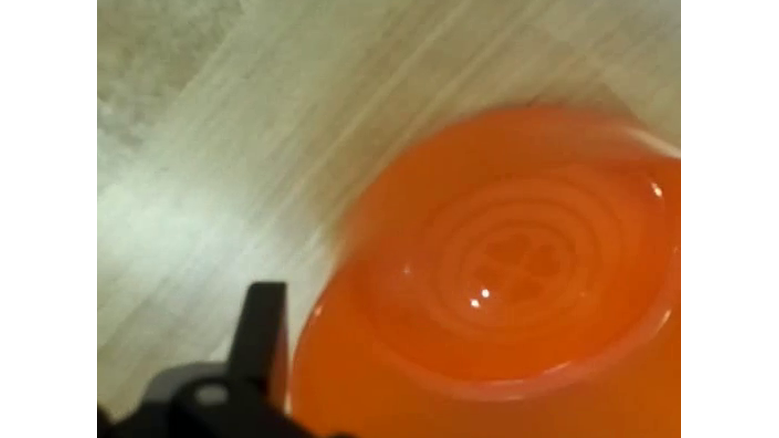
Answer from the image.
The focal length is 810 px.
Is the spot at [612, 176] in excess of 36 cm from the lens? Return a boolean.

False

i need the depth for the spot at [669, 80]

19.4 cm

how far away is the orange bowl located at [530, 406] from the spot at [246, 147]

10.1 cm

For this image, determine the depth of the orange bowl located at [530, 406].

21.8 cm

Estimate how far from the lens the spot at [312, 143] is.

19.5 cm

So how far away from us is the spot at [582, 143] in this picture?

19.0 cm

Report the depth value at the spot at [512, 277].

21.0 cm

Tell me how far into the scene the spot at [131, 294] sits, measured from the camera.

21.6 cm

